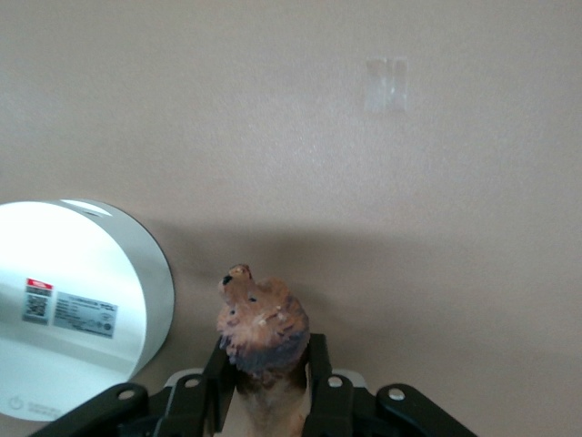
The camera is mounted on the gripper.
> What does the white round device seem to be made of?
plastic
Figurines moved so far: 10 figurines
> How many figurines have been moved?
10 figurines
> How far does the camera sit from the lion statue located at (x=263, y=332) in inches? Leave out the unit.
4.6
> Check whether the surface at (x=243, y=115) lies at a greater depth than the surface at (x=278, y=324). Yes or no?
Yes
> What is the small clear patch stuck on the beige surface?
a piece of tape
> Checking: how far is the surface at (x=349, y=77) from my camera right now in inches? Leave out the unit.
7.8
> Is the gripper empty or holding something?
holding something
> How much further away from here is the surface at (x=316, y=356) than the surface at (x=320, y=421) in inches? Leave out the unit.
1.9
